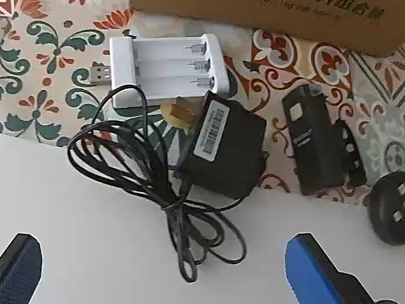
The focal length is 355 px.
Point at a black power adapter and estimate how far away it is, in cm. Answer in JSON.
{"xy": [225, 148], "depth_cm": 19.4}
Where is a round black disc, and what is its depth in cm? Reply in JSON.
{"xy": [398, 206], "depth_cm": 20.2}
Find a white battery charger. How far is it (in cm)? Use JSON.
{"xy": [167, 68], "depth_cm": 23.2}
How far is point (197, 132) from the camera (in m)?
0.19
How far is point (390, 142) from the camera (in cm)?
24.9
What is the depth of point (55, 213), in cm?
20.1
